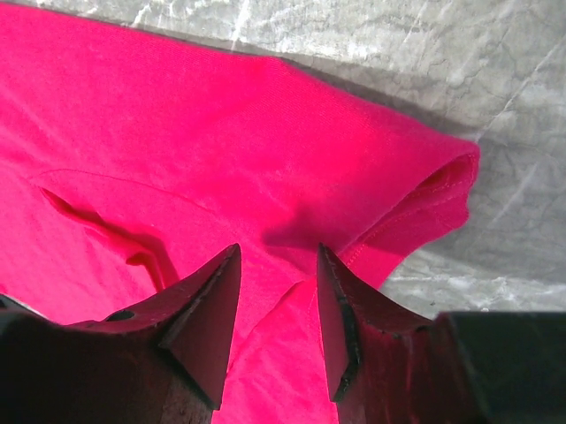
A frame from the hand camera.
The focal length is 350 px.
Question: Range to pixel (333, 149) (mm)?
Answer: That's 134 mm.

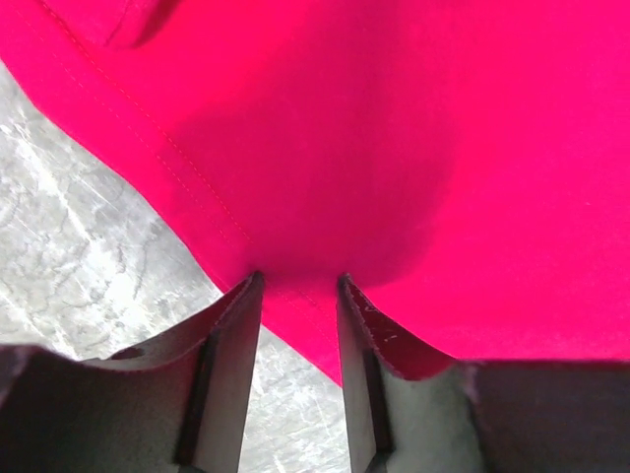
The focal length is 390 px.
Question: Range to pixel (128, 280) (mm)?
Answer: That's 153 mm.

